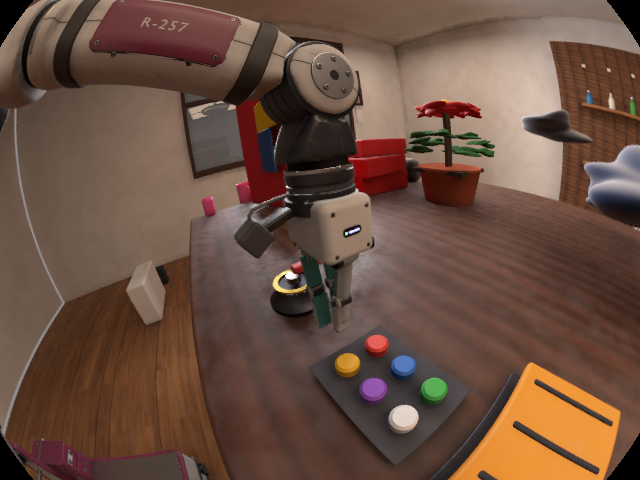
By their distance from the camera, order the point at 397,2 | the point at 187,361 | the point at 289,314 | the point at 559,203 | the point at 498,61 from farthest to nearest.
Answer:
the point at 498,61, the point at 397,2, the point at 187,361, the point at 559,203, the point at 289,314

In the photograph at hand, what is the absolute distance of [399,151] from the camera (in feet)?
3.22

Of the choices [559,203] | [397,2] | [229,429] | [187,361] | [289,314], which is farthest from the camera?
[397,2]

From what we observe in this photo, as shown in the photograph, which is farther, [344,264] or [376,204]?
[376,204]

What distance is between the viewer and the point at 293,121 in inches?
6.68

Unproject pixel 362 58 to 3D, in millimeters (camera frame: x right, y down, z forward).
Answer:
(743, -3173, 2995)

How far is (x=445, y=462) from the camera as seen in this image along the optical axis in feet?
0.35

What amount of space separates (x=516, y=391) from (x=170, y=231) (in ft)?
10.14

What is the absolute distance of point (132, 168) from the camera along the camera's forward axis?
1.93m

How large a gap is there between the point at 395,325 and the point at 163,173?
113.25 inches

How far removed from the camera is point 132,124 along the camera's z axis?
175.2 cm

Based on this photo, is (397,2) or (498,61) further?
(498,61)

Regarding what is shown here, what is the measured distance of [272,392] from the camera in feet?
0.71

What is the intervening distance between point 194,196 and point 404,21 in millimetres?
4108

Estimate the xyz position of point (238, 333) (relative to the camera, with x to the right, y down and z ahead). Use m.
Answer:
(-0.127, 0.146, 0.314)

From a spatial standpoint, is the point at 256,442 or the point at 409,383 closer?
the point at 256,442

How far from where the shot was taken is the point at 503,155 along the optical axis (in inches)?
97.41

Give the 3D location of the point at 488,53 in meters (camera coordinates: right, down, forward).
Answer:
(2.563, -2.836, 1.870)

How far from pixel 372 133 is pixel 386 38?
6.652 ft

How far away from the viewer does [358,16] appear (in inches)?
84.02

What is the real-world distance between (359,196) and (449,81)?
425.0 cm

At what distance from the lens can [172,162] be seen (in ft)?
7.18

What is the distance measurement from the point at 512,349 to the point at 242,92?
1.311ft
